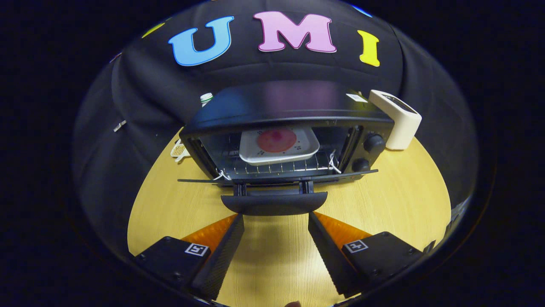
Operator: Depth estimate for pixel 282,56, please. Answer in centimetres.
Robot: 47.8
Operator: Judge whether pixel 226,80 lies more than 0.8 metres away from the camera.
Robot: no
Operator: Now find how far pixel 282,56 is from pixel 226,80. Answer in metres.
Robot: 0.302
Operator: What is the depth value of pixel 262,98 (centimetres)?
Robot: 20.1
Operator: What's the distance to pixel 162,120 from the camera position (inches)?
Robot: 22.7
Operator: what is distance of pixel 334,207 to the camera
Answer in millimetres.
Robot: 244
